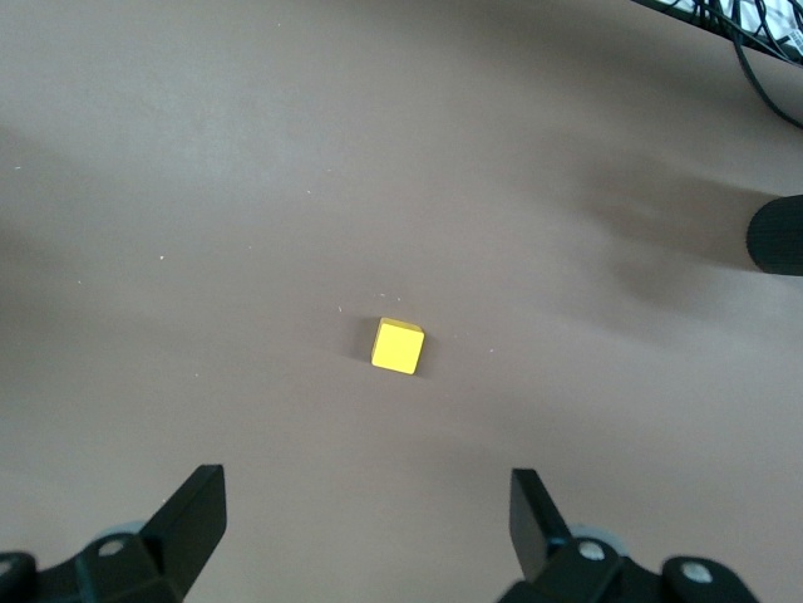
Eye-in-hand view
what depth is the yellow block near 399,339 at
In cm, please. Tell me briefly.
In camera coordinates, the yellow block near 399,339 has a depth of 54.8 centimetres.

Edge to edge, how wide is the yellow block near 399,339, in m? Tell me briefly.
A grasp on the yellow block near 399,339 requires a jaw opening of about 0.051 metres.

